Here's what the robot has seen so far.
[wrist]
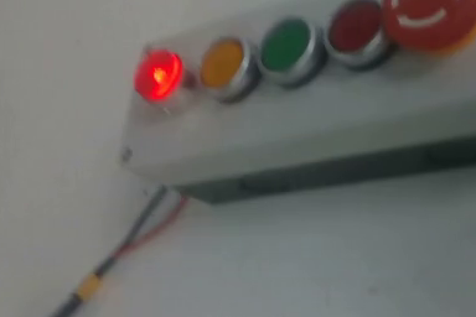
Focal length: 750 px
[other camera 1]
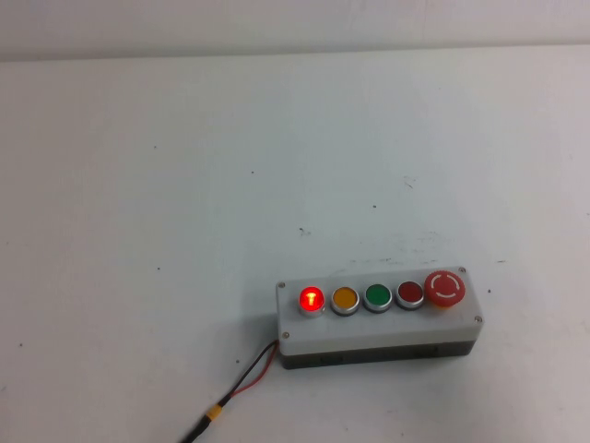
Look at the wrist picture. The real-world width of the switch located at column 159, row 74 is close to 0.024 m.
